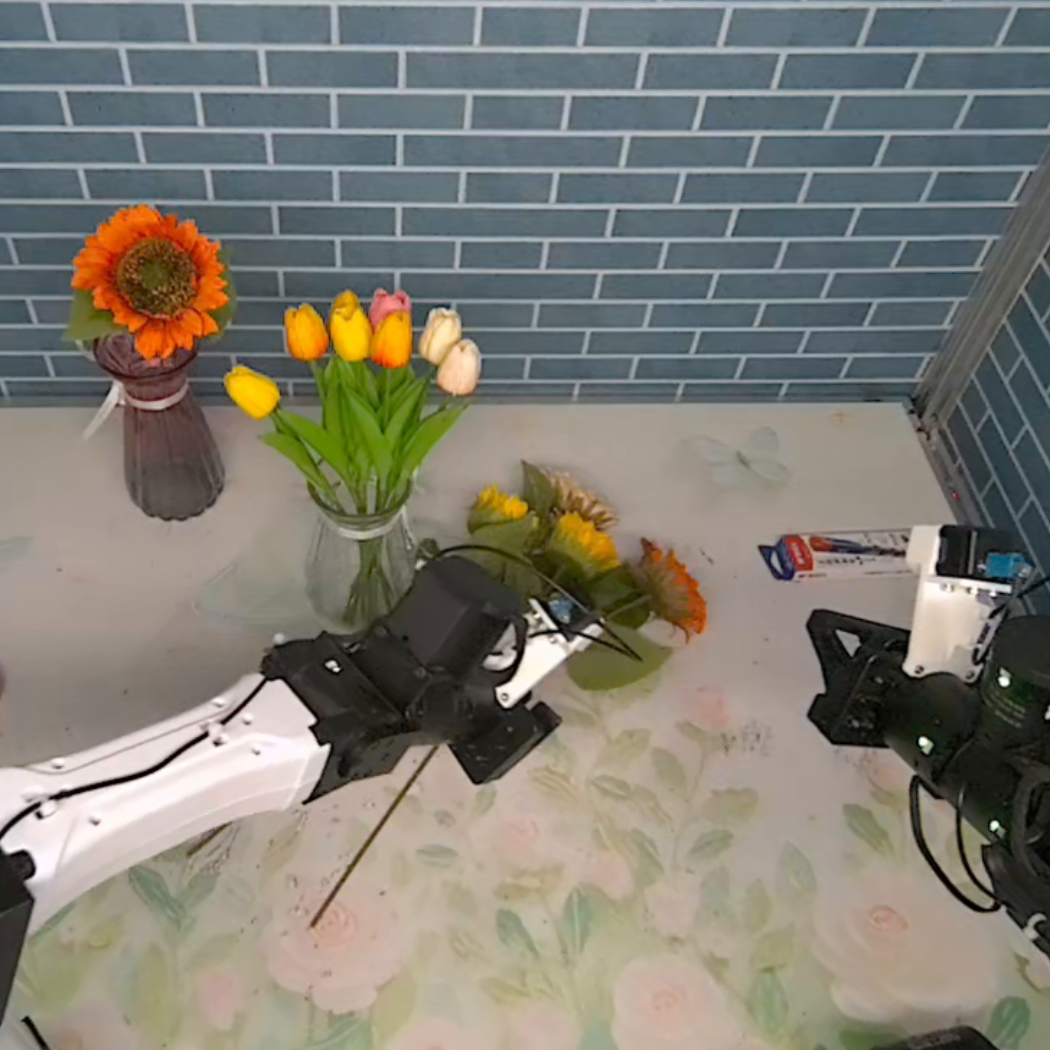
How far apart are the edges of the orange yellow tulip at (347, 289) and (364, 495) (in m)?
0.182
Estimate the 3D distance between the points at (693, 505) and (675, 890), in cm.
43.3
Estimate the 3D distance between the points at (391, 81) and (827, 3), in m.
0.381
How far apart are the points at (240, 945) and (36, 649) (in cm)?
34.4
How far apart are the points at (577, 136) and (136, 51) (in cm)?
41.1
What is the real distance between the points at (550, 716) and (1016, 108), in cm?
74.6
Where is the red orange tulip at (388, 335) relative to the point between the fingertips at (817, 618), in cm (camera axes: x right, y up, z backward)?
-29.3, 21.1, -11.8
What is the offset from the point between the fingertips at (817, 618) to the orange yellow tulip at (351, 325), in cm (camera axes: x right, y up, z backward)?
-32.3, 22.2, -13.6
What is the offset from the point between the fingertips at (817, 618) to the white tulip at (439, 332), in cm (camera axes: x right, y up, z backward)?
-25.2, 21.7, -13.9
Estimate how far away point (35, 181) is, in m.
1.044
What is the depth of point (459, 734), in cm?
70.2
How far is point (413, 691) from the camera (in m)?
0.626
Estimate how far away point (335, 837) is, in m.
0.908
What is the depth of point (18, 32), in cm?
92.6
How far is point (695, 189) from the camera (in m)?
1.052
